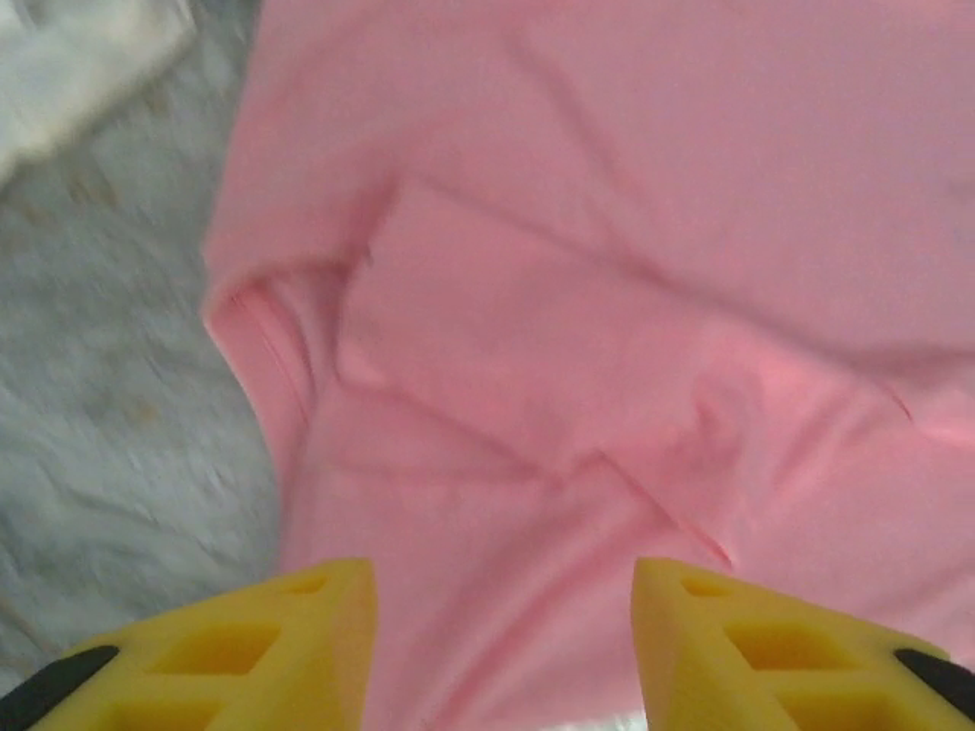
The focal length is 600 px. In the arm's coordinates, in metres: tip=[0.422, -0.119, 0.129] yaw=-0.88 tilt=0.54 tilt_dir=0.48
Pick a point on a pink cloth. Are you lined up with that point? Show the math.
Pink cloth: pixel (594, 285)
Spot straight below the gripper: (463, 496)
Offset right in the image ≈ 0.045 m
Offset up in the image ≈ 0.072 m
Image right, in the arm's axes = (cos(yaw), sin(yaw)) = (cos(-0.88), sin(-0.88)) = (0.637, -0.771)
Image up, in the arm's axes = (-sin(yaw), cos(yaw)) = (0.771, 0.637)
Move = offset right × image right + offset up × image up = 0.045 × (0.637, -0.771) + 0.072 × (0.771, 0.637) = (0.084, 0.011) m
Goal = tip + move = (0.422, -0.119) + (0.084, 0.011) = (0.506, -0.108) m
Length of the move = √(0.084² + 0.011²) = 0.085 m
Lined up (within 0.02 m)? 0.085 ≥ 0.02, so no
